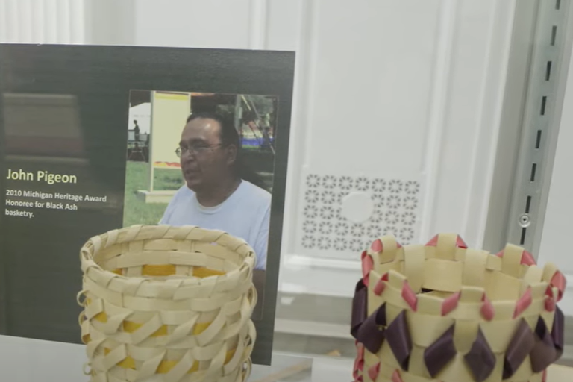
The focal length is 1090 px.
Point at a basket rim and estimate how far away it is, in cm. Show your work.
Location: (512, 254)
Opposite edges: (362, 254), (564, 275)
Size in pixels = sqrt((564 - 362)^2 + (275 - 254)^2) = 203 px
Actual size ≈ 15.8 cm
Distance from the camera = focal length * actual size / size in pixels = 1090 * 15.8 / 203 = 84.8 cm
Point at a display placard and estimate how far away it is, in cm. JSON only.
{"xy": [126, 165], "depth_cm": 100.6}
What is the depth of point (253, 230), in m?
0.982
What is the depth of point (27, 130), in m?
1.025
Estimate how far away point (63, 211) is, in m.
1.020
